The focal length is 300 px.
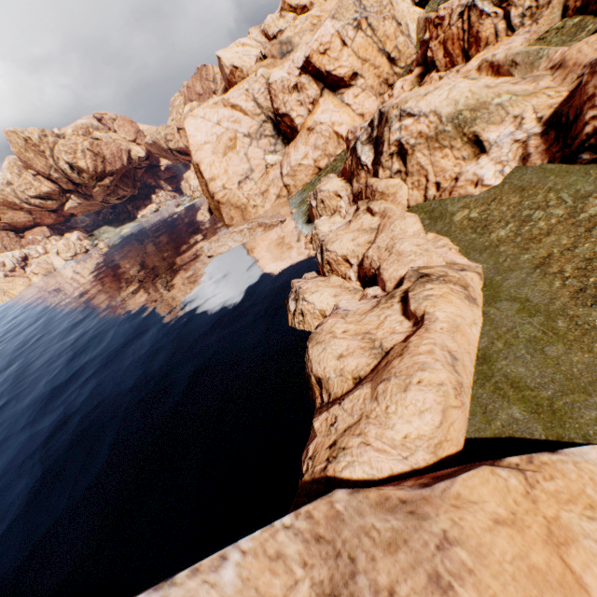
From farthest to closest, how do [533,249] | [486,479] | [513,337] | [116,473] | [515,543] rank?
[116,473], [533,249], [513,337], [486,479], [515,543]

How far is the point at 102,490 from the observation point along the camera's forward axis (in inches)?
691

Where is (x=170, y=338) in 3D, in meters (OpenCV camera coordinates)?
(-12.71, 3.93, 29.58)

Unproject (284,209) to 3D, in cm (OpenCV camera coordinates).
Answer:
(-224, -1478, 4953)

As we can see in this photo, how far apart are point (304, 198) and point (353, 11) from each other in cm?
3323

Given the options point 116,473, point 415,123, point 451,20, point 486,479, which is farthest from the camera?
point 451,20

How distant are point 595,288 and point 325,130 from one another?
47682 mm

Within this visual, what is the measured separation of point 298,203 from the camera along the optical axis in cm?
4688

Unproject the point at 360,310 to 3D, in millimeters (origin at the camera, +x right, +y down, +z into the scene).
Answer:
(3306, 621, 15906)

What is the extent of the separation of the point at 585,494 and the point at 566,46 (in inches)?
1436

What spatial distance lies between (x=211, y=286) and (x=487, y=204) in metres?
28.5

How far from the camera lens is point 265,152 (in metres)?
59.8

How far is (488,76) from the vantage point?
28.9 m

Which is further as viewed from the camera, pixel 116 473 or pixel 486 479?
pixel 116 473

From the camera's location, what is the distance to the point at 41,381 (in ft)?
113

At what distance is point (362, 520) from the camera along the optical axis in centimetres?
595

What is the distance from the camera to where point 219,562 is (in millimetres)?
6168

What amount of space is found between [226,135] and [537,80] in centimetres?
4951

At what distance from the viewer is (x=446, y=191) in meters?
22.2

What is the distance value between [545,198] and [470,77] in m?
22.3

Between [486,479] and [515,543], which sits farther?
[486,479]

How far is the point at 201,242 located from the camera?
181ft

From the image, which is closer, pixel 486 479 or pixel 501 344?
pixel 486 479
